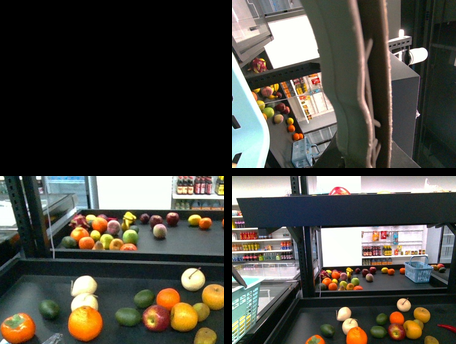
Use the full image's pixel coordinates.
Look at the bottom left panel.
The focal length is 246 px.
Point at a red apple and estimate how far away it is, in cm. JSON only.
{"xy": [156, 317], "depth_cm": 71.0}
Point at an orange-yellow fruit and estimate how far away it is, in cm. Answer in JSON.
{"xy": [184, 316], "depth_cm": 71.3}
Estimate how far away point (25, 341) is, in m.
0.703
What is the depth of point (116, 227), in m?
1.545
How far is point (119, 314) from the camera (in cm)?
75.4
